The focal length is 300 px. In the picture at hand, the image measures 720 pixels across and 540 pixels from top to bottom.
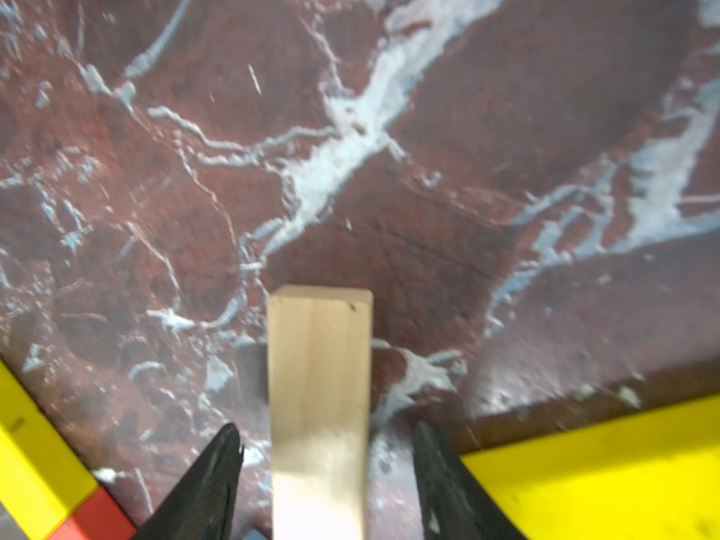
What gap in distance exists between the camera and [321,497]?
92mm

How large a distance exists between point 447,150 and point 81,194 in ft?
0.42

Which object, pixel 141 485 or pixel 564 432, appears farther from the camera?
pixel 141 485

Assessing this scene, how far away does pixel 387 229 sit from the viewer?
9.1 cm

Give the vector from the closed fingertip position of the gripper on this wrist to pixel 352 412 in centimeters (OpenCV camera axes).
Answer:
(0.8, -1.2, -1.0)

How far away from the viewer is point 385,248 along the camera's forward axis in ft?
0.30

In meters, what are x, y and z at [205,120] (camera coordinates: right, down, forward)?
(-0.050, -0.045, 0.092)

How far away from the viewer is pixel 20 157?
10.3 cm

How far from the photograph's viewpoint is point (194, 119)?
0.303 ft

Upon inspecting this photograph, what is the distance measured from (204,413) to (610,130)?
0.15m

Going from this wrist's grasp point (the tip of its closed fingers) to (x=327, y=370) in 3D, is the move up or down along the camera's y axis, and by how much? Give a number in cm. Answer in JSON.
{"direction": "up", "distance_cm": 2.3}

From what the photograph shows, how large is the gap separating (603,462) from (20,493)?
0.21m

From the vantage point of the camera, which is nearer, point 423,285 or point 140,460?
point 423,285

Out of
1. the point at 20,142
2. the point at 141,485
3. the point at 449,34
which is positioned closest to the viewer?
the point at 449,34

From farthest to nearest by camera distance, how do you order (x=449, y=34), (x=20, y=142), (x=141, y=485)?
(x=141, y=485) → (x=20, y=142) → (x=449, y=34)

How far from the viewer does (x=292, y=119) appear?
0.09 metres

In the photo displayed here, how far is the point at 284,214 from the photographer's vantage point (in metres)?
0.09

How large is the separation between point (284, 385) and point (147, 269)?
67 mm

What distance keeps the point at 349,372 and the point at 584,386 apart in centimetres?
6.6

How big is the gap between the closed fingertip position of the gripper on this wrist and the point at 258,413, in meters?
0.03

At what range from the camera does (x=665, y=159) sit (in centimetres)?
8.1

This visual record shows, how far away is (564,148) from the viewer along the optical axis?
8.3 centimetres

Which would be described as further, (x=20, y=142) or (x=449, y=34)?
(x=20, y=142)

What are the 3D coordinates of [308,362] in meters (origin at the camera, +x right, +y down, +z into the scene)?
(-0.015, 0.024, 0.085)

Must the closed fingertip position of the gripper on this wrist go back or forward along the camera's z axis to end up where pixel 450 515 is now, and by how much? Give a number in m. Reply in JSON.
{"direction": "back", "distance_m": 0.020}

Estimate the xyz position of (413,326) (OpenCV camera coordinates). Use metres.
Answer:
(0.015, 0.016, 0.095)
